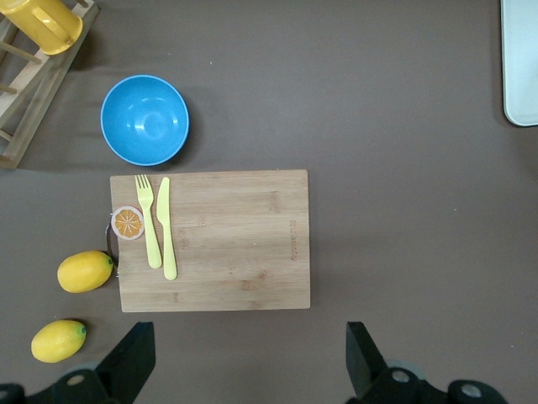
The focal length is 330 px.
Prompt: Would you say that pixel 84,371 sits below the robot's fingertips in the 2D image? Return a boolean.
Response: True

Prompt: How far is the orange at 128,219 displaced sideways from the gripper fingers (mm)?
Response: 231 left

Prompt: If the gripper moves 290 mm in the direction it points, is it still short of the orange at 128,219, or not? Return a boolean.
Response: True

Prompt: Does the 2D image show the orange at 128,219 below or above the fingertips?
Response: Above

